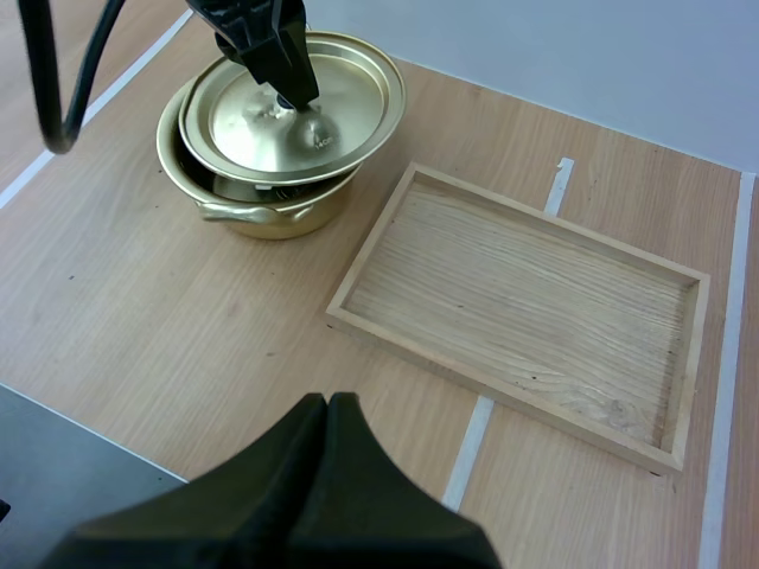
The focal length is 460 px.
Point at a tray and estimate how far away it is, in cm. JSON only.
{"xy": [522, 298], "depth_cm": 36.4}
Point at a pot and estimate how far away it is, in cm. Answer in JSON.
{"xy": [243, 208], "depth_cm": 30.8}
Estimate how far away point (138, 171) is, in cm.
41.9
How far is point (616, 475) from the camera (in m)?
0.314
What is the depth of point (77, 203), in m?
0.402
